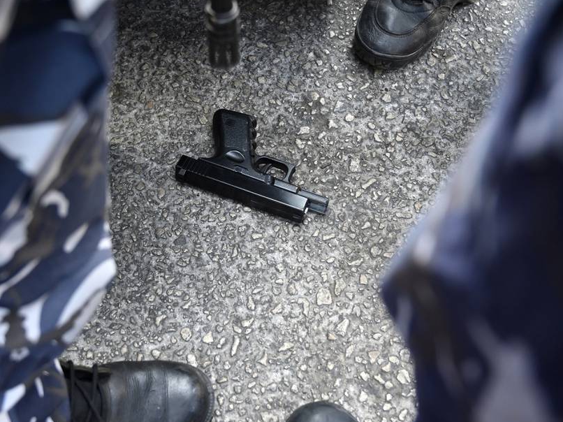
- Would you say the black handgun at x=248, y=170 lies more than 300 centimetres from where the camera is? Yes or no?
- No.
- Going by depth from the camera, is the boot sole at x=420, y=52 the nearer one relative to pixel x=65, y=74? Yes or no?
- No.
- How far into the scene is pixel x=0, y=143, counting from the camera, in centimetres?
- Approximately 54.5 centimetres.
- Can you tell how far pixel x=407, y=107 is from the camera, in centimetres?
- Pixel x=407, y=107 sits about 114.9 centimetres away.
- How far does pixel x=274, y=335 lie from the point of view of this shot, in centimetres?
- 97.8 centimetres or so.
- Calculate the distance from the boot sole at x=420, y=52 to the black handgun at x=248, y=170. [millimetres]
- Close to 327 millimetres.
